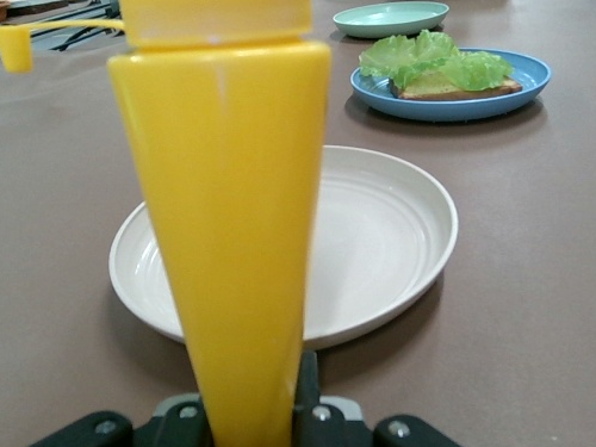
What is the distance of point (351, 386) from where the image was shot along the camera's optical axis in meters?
0.200

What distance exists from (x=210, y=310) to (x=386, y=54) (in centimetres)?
47.4

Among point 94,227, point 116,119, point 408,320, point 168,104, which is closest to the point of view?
point 168,104

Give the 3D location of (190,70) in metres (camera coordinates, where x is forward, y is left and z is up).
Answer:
(0.075, 0.018, 0.025)

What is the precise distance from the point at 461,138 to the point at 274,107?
1.148ft

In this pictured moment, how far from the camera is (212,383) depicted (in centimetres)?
10.7

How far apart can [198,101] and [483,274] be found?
213 mm

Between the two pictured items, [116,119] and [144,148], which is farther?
[116,119]

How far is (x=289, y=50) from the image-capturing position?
7.8cm

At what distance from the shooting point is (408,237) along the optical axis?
0.889ft

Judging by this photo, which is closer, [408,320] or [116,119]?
[408,320]

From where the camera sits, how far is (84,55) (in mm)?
877

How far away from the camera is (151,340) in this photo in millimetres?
236

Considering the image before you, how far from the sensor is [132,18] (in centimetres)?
7.7

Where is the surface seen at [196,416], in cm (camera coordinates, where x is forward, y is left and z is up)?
(11.7, 2.6, -4.8)

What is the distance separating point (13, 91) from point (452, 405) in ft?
2.522

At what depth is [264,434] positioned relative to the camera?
4.51 inches

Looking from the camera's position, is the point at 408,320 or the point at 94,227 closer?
the point at 408,320

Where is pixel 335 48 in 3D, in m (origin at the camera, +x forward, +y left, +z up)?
(0.724, -0.060, 0.278)

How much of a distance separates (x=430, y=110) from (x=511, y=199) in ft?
0.440

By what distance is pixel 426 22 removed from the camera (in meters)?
0.736

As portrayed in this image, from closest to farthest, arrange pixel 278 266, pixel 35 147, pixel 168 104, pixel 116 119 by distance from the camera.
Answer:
pixel 168 104
pixel 278 266
pixel 35 147
pixel 116 119

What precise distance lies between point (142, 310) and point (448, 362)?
14.2cm
